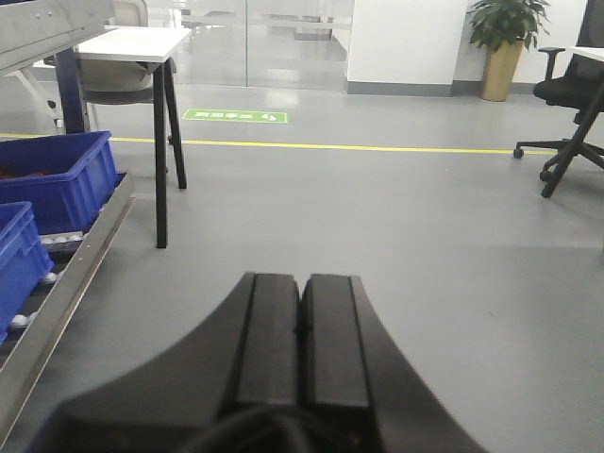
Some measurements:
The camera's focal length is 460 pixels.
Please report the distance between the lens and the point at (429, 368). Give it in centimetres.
The point at (429, 368) sits about 134.1 cm away.
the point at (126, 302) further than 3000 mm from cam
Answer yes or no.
no
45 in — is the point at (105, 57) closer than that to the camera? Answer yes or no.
no
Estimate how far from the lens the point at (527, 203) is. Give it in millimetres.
It's roughly 2382 mm from the lens.
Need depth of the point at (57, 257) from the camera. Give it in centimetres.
Close to 119.2 cm.
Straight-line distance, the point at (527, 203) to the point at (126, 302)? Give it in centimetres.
Roughly 196.0 cm.
